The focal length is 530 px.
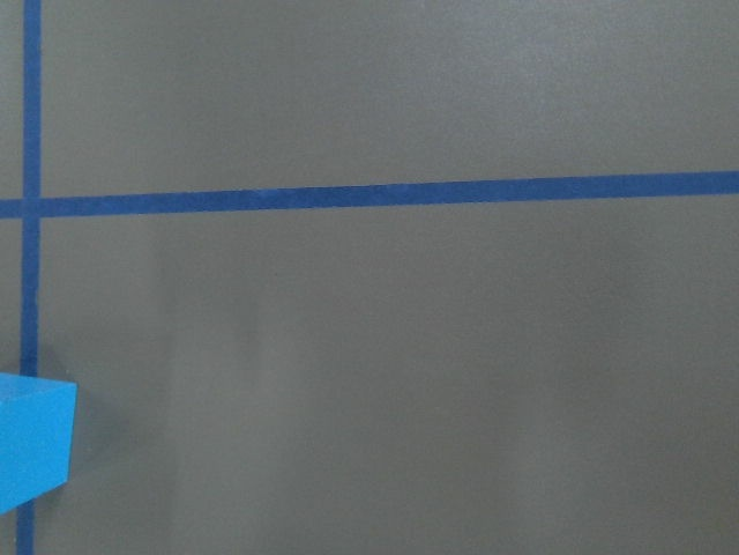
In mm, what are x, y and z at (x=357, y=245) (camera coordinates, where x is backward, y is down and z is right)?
(-251, -14, -6)

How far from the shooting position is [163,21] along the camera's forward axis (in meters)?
0.268

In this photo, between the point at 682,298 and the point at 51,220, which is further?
the point at 51,220

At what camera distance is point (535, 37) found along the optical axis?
0.795 ft

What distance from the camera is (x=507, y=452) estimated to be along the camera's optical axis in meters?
0.239

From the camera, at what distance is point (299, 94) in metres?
0.257

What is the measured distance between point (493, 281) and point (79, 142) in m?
0.219

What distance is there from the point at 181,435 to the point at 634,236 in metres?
0.230

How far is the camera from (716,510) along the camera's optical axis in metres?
0.226

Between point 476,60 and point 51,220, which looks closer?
point 476,60

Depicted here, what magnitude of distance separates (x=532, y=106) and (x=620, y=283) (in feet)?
0.290

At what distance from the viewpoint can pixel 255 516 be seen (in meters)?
0.253

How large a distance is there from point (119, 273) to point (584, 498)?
0.243m

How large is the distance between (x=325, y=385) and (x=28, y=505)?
16.7 cm

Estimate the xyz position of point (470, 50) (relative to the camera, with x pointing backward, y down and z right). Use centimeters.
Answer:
(-24.7, -10.4, 4.7)

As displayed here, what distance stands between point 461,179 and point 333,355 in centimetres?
10.1

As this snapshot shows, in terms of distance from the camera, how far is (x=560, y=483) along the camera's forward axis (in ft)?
0.771

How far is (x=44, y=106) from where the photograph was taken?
0.275 metres

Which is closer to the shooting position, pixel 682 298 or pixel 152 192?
pixel 682 298

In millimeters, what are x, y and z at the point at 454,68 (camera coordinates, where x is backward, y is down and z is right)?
(-248, -96, 39)

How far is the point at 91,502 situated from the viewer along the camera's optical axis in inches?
10.42
